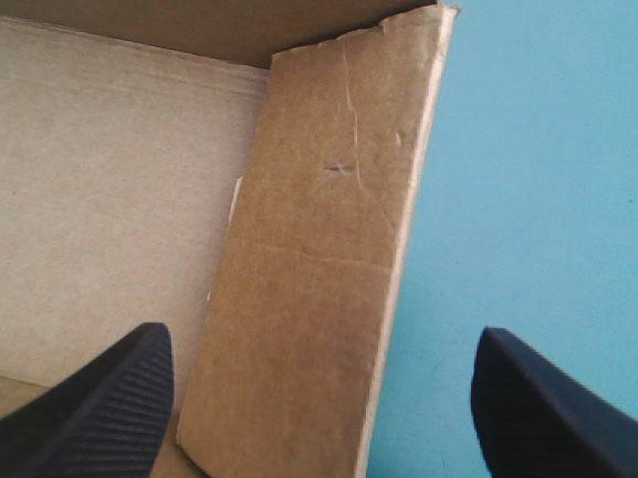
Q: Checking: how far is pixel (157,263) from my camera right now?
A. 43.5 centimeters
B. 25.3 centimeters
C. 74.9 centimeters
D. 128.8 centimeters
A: B.
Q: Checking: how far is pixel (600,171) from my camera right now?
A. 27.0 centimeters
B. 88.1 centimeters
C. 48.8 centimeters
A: A.
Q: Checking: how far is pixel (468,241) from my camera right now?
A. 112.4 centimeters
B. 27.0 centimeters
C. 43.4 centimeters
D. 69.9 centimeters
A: B.
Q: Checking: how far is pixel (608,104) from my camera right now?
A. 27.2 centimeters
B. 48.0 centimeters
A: A.
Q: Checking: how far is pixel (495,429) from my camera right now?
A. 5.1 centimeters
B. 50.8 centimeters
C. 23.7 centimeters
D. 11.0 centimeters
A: D.
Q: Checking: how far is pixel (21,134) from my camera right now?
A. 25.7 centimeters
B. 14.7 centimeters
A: A.
